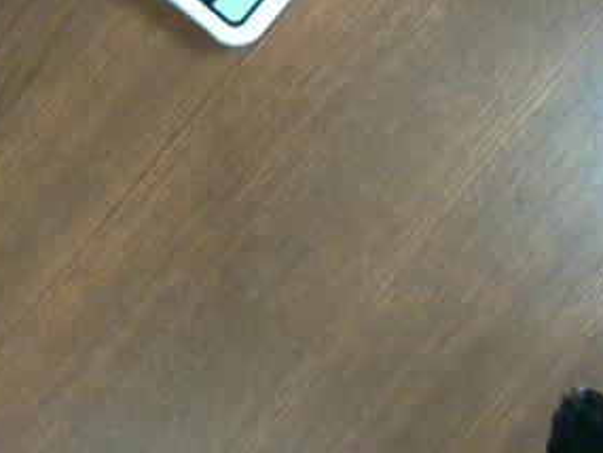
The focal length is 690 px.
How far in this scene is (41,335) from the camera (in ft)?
0.923

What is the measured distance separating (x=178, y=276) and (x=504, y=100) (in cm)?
15.3

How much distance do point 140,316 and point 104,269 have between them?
24 millimetres

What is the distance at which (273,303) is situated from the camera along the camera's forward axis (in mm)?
286

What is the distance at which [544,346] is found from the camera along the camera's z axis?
29.2cm

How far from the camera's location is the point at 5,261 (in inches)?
11.01

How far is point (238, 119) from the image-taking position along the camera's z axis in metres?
0.283

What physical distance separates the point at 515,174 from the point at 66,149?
186mm

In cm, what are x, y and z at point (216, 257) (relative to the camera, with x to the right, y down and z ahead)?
(-3.5, 1.2, 28.4)

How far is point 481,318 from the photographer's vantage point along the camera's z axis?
0.954 ft

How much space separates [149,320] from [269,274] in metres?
0.053

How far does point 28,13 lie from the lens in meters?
0.277

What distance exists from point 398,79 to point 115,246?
136 mm

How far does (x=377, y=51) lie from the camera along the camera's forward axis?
28.5cm

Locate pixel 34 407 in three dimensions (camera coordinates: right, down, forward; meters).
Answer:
(-0.111, 0.075, 0.282)

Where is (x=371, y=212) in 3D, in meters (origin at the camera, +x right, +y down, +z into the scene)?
(0.028, -0.006, 0.287)

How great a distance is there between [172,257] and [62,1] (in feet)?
0.387

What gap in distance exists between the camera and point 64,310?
28.2 centimetres
